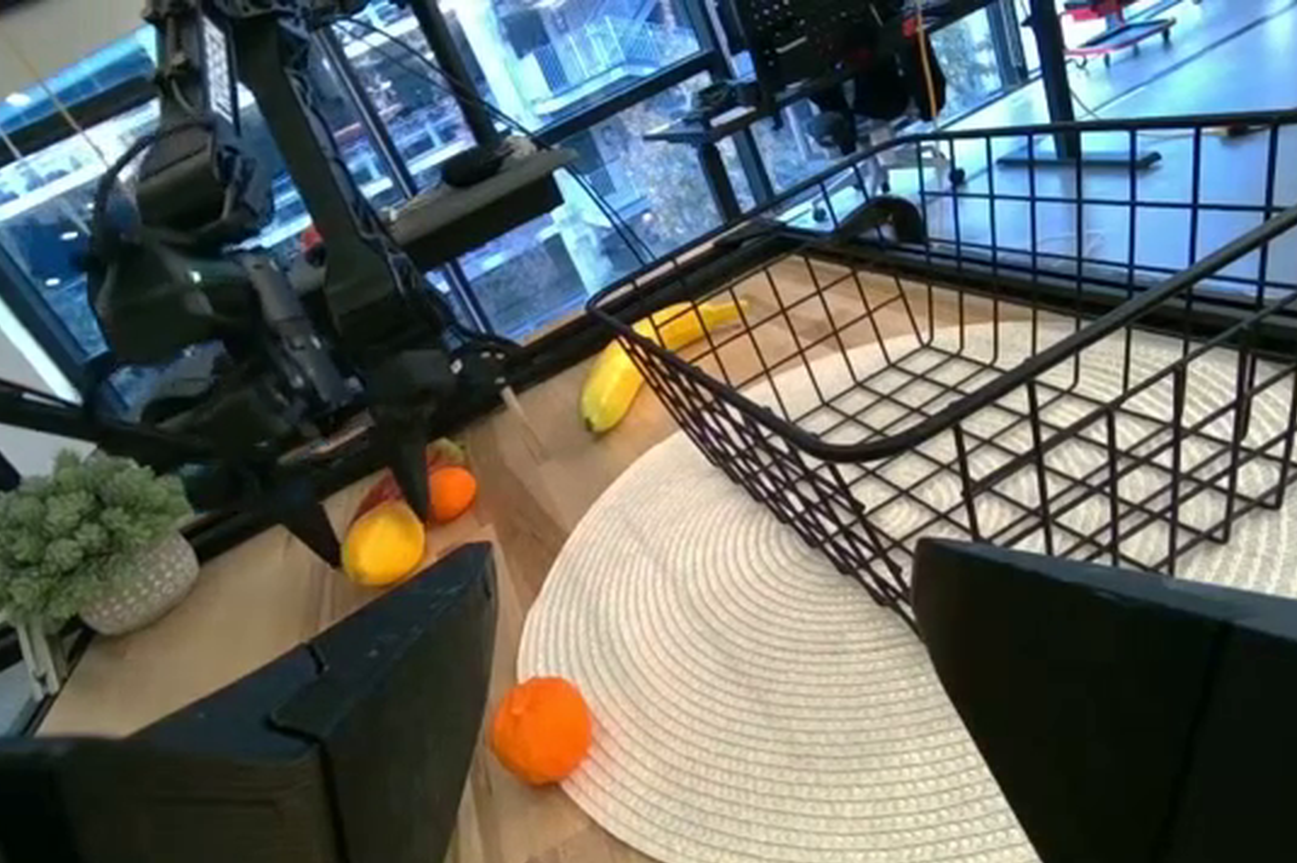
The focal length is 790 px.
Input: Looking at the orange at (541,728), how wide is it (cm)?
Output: 4.0 centimeters
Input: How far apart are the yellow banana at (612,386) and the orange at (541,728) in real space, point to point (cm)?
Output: 33.2 centimeters
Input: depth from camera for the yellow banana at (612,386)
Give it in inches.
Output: 23.8 inches
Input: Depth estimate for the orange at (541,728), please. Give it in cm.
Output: 31.3 centimeters
